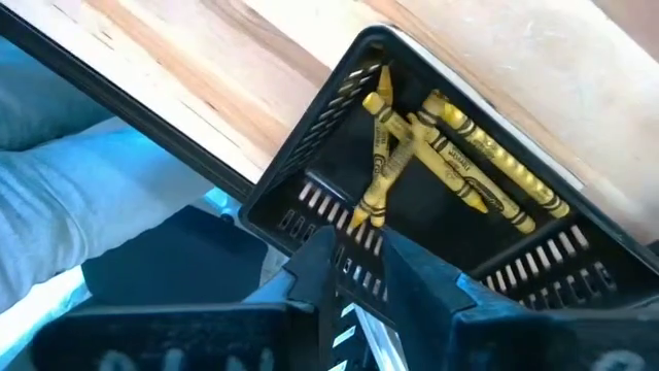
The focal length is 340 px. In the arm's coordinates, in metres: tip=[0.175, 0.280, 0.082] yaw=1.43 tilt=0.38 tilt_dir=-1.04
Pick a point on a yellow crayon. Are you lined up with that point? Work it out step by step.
Yellow crayon: pixel (376, 155)
Where the gripper would land: (402, 142)
Offset right in the image ≈ -0.013 m
Offset up in the image ≈ -0.011 m
Image right, in the arm's axes = (cos(yaw), sin(yaw)) = (cos(1.43), sin(1.43)) = (0.140, 0.990)
Image up, in the arm's axes = (-sin(yaw), cos(yaw)) = (-0.990, 0.140)
Move = offset right × image right + offset up × image up = -0.013 × (0.140, 0.990) + (-0.011) × (-0.990, 0.140) = (0.009, -0.014) m
Goal = tip + move = (0.175, 0.280) + (0.009, -0.014) = (0.184, 0.266) m
Distance to move = √(0.009² + (-0.014)²) = 0.017 m
Lined up (within 0.02 m)? 0.017 < 0.02, so yes
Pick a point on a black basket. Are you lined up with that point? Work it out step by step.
Black basket: pixel (432, 196)
Where the gripper would land: (402, 142)
Offset right in the image ≈ 0.020 m
Offset up in the image ≈ -0.037 m
Image right, in the arm's axes = (cos(yaw), sin(yaw)) = (cos(1.43), sin(1.43)) = (0.140, 0.990)
Image up, in the arm's axes = (-sin(yaw), cos(yaw)) = (-0.990, 0.140)
Move = offset right × image right + offset up × image up = 0.020 × (0.140, 0.990) + (-0.037) × (-0.990, 0.140) = (0.039, 0.015) m
Goal = tip + move = (0.175, 0.280) + (0.039, 0.015) = (0.214, 0.295) m
Distance to move = √(0.039² + 0.015²) = 0.042 m
Lined up (within 0.02 m)? 0.042 ≥ 0.02, so no
